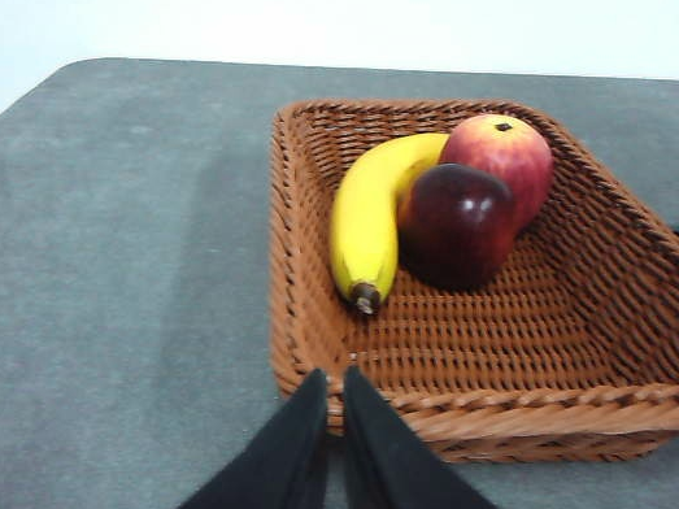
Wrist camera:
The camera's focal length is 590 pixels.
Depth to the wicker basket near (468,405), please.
The wicker basket near (468,405) sits about 19.4 cm away.

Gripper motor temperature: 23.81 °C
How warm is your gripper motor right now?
My gripper motor is at 23.81 °C.

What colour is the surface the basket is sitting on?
The surface under the basket is grey.

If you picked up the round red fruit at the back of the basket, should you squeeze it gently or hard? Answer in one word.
Gently

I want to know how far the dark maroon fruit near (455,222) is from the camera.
Somewhere near 30.1 cm.

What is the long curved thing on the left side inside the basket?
A banana

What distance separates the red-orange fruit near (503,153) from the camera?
That's 33.7 cm.

